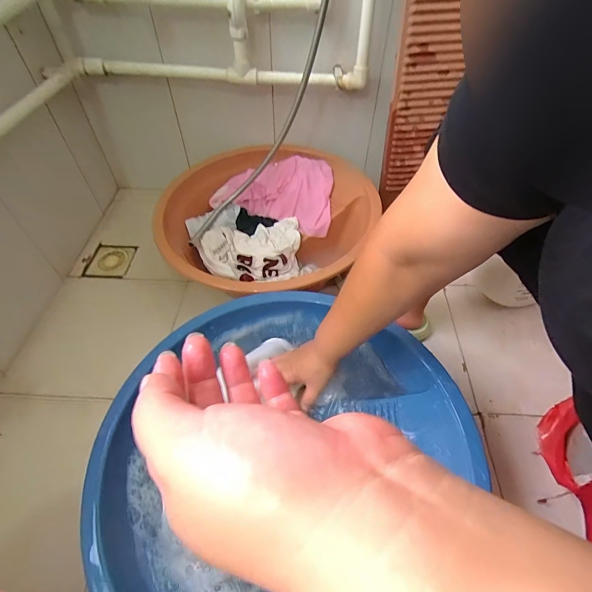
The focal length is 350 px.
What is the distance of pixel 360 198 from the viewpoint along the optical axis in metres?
0.809

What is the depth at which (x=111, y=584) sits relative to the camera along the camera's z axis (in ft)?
1.214

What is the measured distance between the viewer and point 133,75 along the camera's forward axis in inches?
31.90

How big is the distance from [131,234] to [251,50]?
1.823ft

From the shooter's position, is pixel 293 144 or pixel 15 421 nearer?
pixel 15 421

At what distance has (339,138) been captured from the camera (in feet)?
2.873

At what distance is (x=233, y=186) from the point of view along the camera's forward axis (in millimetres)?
910

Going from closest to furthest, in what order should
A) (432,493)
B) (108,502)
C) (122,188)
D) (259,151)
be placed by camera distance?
1. (432,493)
2. (108,502)
3. (259,151)
4. (122,188)

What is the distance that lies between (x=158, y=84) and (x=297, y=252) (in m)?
0.524

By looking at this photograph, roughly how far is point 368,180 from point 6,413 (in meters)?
0.985

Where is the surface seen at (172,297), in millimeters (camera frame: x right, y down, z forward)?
(-297, 3, 839)

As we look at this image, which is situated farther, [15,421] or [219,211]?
[219,211]

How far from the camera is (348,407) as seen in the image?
52.7 centimetres

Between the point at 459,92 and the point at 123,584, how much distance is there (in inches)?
38.89

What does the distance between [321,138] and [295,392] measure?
625mm

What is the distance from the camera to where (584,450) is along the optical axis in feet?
1.521

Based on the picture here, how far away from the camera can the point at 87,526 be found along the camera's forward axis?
40.8 centimetres

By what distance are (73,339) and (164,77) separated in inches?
24.65

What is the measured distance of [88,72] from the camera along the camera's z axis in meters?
0.810

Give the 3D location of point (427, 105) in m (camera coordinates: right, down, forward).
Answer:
(0.280, -0.407, 0.746)

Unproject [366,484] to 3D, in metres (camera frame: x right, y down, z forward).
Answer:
(0.019, 0.050, 0.092)

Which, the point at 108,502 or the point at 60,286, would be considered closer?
the point at 108,502

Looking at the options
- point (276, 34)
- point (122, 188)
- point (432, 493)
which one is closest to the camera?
point (432, 493)
